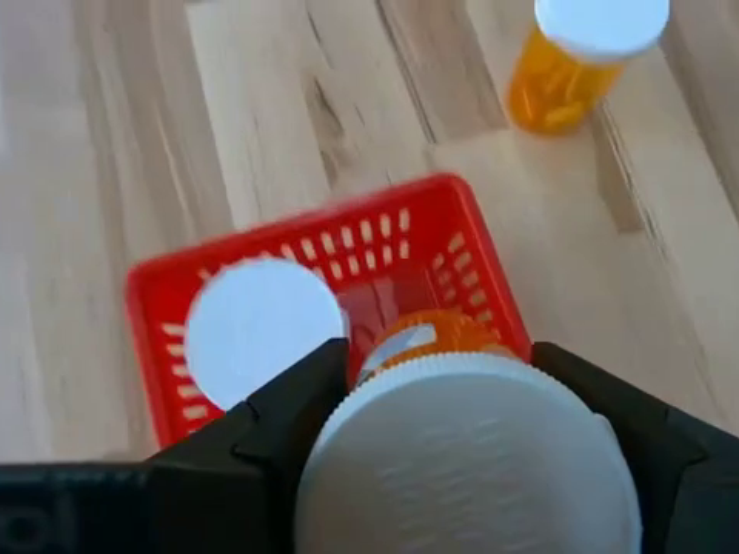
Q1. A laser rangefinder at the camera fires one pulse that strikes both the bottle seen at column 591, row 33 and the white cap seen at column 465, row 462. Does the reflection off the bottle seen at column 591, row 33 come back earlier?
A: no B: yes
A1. A

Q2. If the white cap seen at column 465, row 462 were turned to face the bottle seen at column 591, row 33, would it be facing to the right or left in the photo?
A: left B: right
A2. B

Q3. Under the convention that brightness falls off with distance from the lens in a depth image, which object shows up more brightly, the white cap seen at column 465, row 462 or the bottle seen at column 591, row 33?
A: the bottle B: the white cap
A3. B

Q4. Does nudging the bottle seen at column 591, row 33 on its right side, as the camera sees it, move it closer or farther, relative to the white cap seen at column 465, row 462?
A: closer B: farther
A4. A

